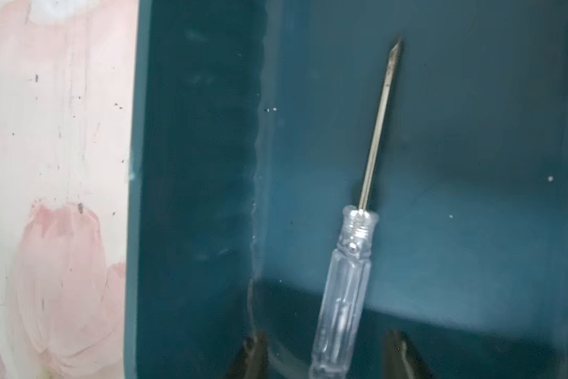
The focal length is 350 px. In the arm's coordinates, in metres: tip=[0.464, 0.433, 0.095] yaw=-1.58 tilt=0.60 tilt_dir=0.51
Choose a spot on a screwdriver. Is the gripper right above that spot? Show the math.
Screwdriver: pixel (342, 304)
Going straight down, the gripper lands at: (370, 282)
Offset right in the picture ≈ -0.012 m
Offset up in the picture ≈ -0.009 m
Picture right, in the arm's axes = (cos(yaw), sin(yaw)) = (cos(-1.58), sin(-1.58)) = (-0.009, -1.000)
Picture up, in the arm's axes = (-sin(yaw), cos(yaw)) = (1.000, -0.009)
Move = offset right · picture right + offset up · picture up = -0.012 · (-0.009, -1.000) + (-0.009) · (1.000, -0.009) = (-0.009, 0.012) m
New position = tip + move = (0.464, 0.433) + (-0.009, 0.012) = (0.455, 0.445) m
Distance to move = √((-0.009)² + 0.012²) = 0.015 m
Lined up (within 0.02 m)? 0.015 < 0.02, so yes
